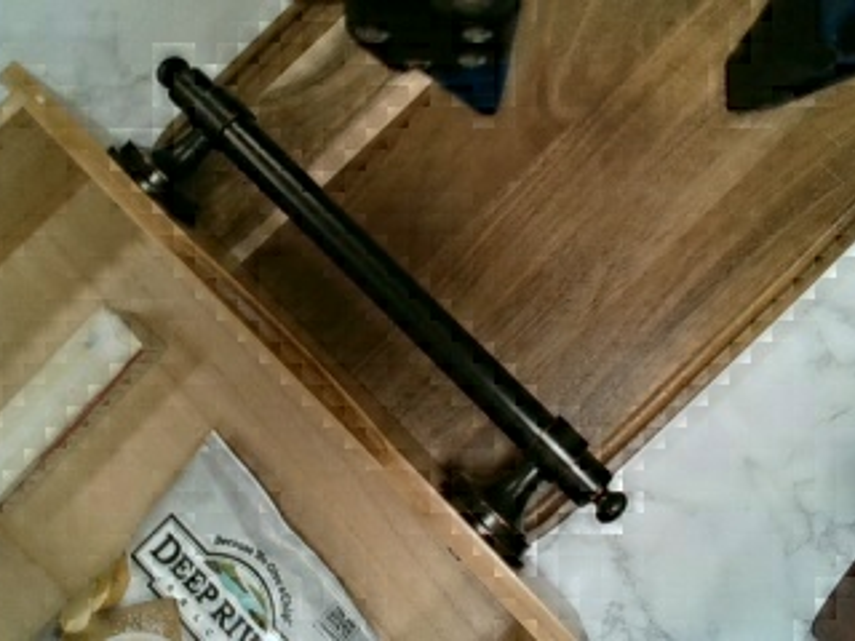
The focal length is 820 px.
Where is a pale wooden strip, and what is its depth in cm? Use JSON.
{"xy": [41, 407], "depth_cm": 40.0}
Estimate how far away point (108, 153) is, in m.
0.38
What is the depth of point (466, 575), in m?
0.42
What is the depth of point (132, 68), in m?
0.47
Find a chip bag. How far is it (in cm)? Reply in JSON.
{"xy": [241, 583], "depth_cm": 39.4}
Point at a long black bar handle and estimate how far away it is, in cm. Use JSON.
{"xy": [396, 287], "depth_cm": 37.8}
